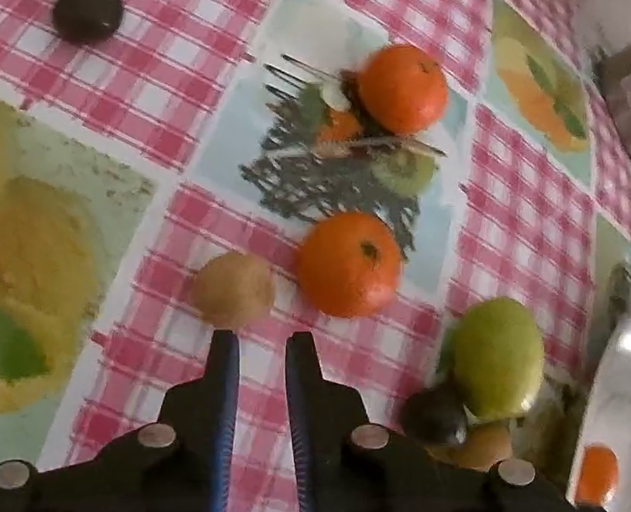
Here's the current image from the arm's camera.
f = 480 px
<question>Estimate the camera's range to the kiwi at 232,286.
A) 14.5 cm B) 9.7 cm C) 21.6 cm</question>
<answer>A</answer>
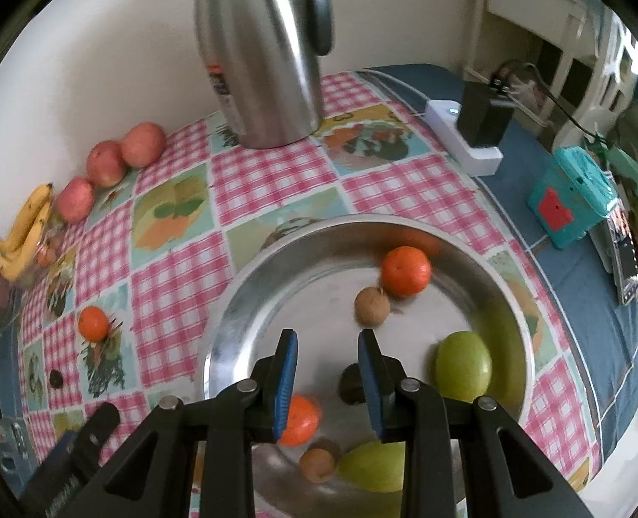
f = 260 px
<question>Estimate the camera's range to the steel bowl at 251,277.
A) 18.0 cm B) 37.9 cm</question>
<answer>A</answer>
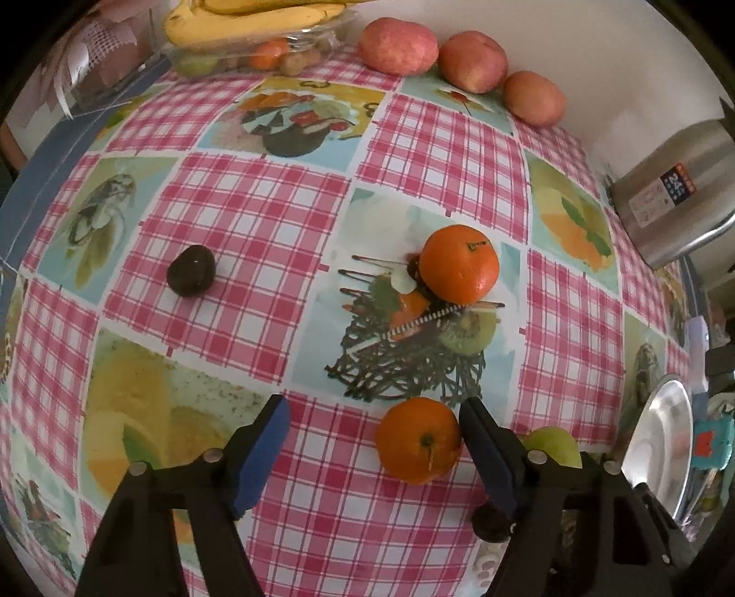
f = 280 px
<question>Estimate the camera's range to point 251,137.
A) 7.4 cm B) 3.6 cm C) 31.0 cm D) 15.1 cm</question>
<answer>D</answer>
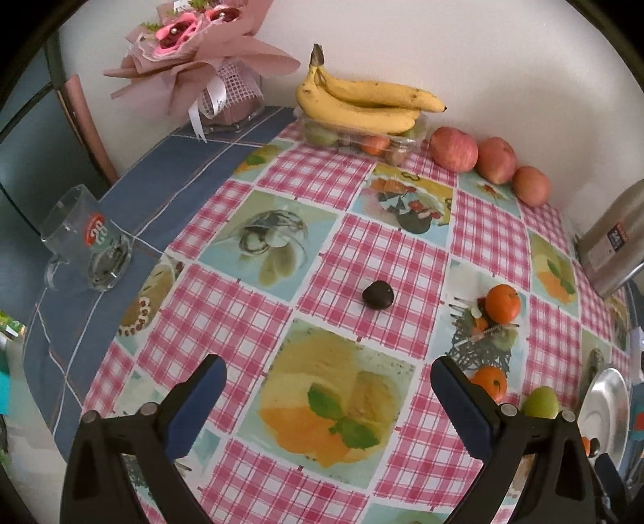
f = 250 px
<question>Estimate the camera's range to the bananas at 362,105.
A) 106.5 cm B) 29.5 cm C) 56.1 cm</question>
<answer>B</answer>
